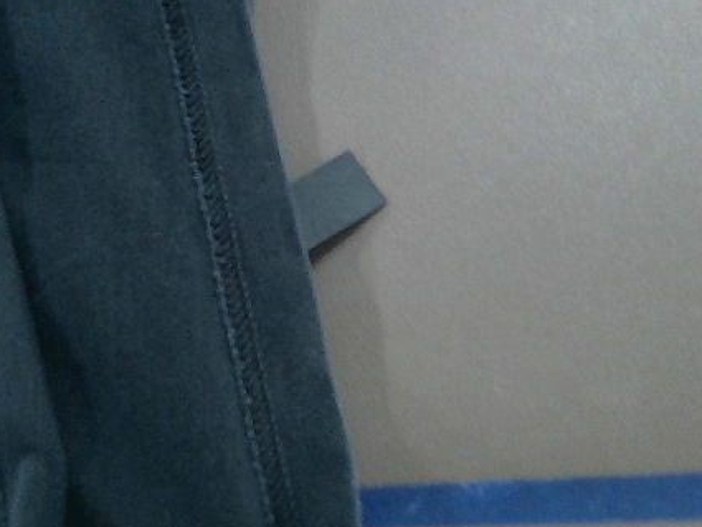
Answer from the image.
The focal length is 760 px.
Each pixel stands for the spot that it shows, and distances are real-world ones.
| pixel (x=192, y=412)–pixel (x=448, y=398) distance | 2.3 inches |
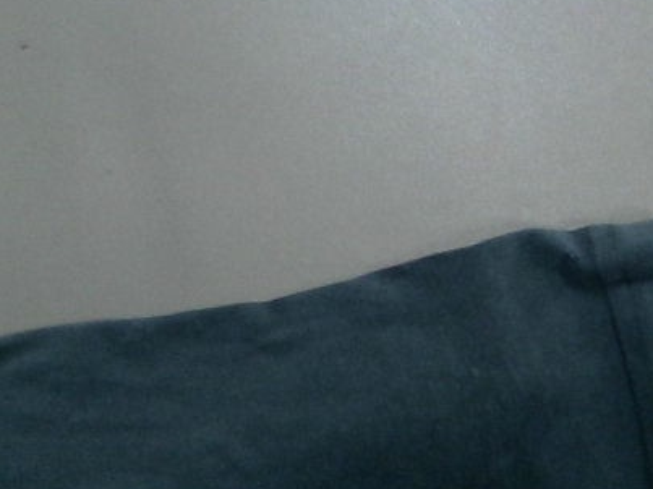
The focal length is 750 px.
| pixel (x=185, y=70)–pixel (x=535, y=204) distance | 4.5 inches |
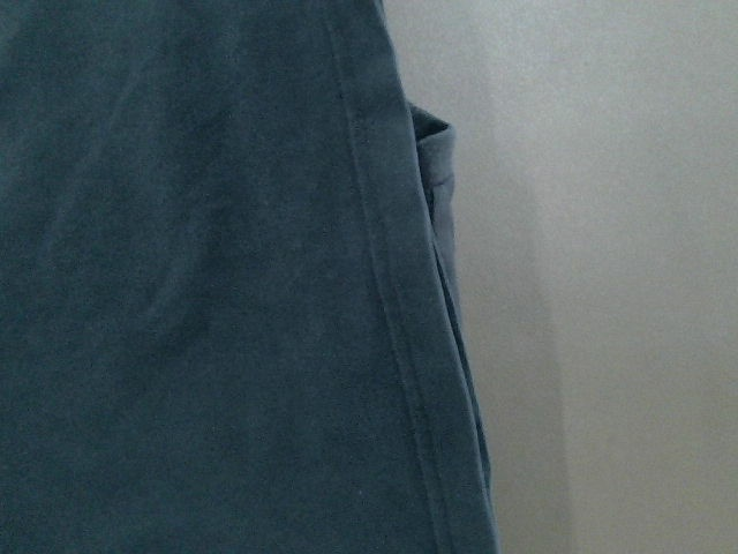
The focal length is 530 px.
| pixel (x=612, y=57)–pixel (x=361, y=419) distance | 6.3 inches |
